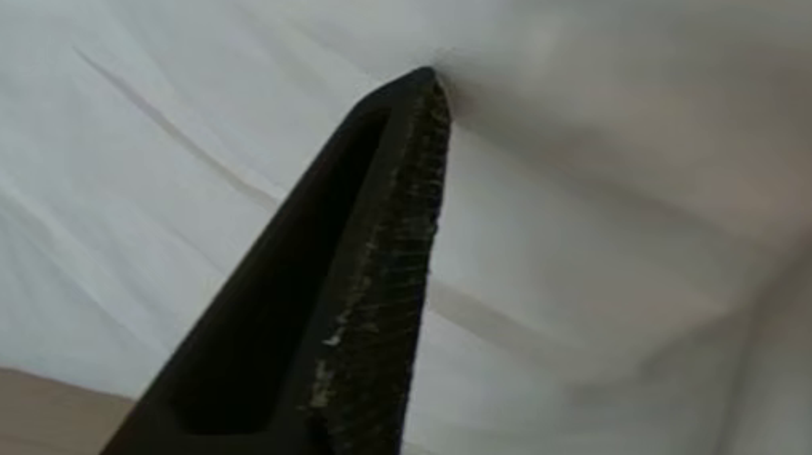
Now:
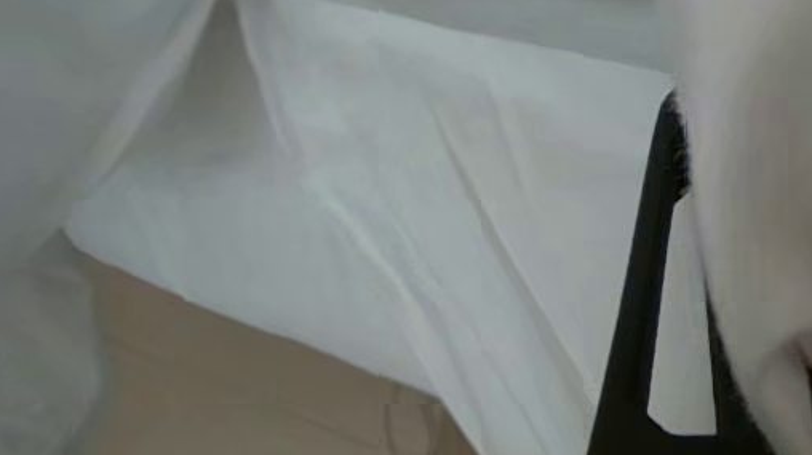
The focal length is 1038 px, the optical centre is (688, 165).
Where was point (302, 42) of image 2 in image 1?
out of view
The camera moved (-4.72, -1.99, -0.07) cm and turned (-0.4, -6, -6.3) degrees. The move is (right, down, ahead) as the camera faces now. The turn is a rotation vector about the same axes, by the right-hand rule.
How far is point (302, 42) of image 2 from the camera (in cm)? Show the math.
In image 1: out of view, so can't triangulate
Depth by eye ≈ 22.9 cm
